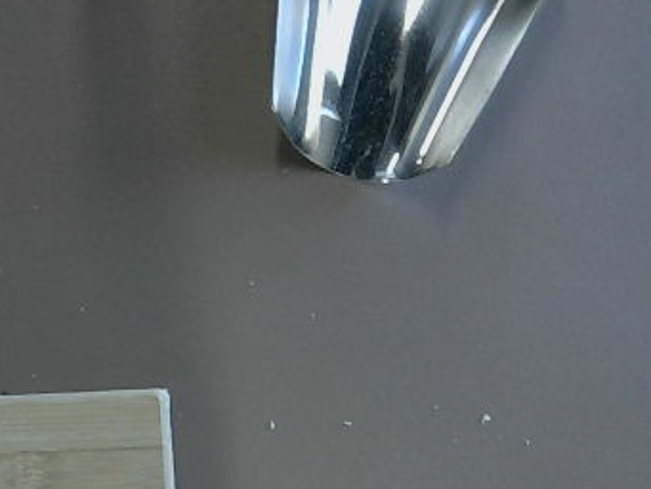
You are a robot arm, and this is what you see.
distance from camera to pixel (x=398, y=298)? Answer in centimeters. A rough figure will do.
34 centimeters.

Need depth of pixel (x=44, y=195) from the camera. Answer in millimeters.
341 millimeters.

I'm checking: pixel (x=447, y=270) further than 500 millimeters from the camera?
No.

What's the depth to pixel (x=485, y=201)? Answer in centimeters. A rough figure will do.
35 centimeters.

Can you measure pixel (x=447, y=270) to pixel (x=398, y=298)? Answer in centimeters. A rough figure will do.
2 centimeters.

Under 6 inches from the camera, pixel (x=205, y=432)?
No.

